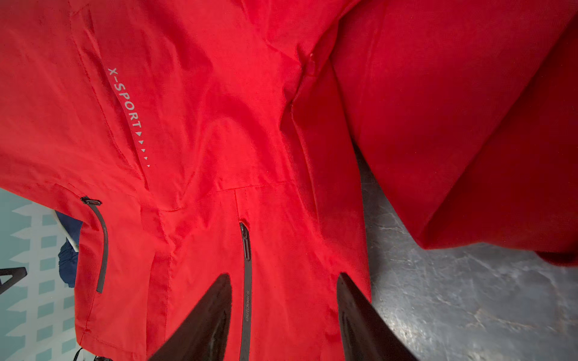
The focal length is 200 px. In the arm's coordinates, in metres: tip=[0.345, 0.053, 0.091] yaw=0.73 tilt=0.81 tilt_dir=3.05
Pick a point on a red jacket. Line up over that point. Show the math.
Red jacket: pixel (185, 112)
Going straight down, the gripper lands at: (332, 260)
Gap right in the image ≈ -0.118 m
Gap up in the image ≈ 0.110 m
Image right, in the arm's axes = (cos(yaw), sin(yaw)) = (cos(0.73), sin(0.73)) = (0.745, 0.667)
Image up, in the arm's axes = (-sin(yaw), cos(yaw)) = (-0.667, 0.745)
Move = gap right × image right + gap up × image up = -0.118 × (0.745, 0.667) + 0.110 × (-0.667, 0.745) = (-0.161, 0.003) m
Goal = tip + move = (0.345, 0.053) + (-0.161, 0.003) = (0.184, 0.056) m
Length of the move = √((-0.161)² + 0.003²) = 0.161 m
Lined up before the move (within 0.02 m)? 0.161 ≥ 0.02, so no
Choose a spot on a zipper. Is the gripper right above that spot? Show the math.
Zipper: pixel (93, 203)
Going straight down, the gripper lands at: (332, 260)
Gap right in the image ≈ -0.407 m
Gap up in the image ≈ 0.026 m
Image right, in the arm's axes = (cos(yaw), sin(yaw)) = (cos(0.73), sin(0.73)) = (0.745, 0.667)
Image up, in the arm's axes = (-sin(yaw), cos(yaw)) = (-0.667, 0.745)
Move = gap right × image right + gap up × image up = -0.407 × (0.745, 0.667) + 0.026 × (-0.667, 0.745) = (-0.321, -0.252) m
Goal = tip + move = (0.345, 0.053) + (-0.321, -0.252) = (0.024, -0.199) m
Length of the move = √((-0.321)² + (-0.252)²) = 0.408 m
Lined up (within 0.02 m)? 0.408 ≥ 0.02, so no
